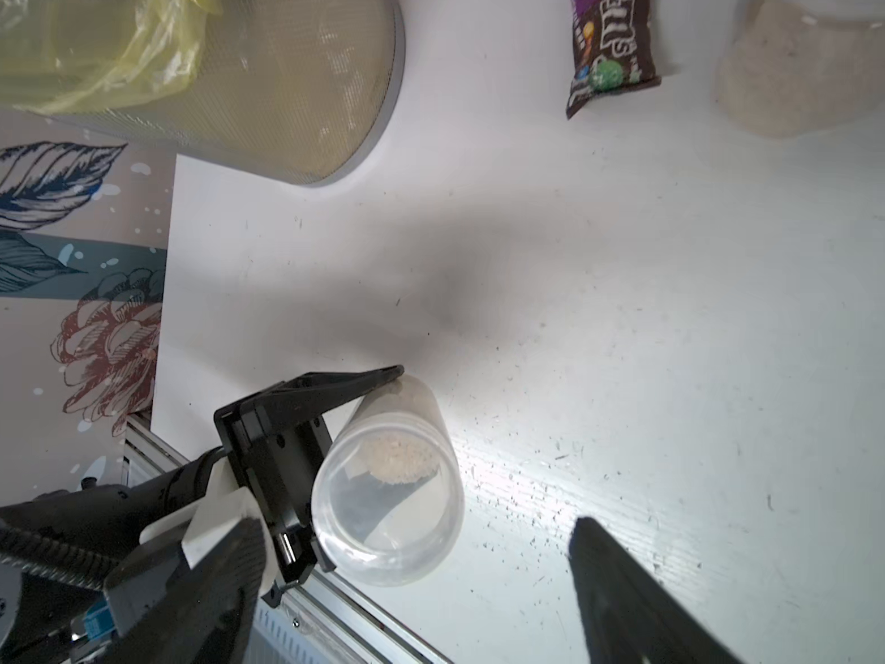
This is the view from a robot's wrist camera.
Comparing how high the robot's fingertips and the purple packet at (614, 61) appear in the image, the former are lower.
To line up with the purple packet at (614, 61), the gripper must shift right.
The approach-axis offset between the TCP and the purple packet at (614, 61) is 9 inches.
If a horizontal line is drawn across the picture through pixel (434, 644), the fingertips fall above it.
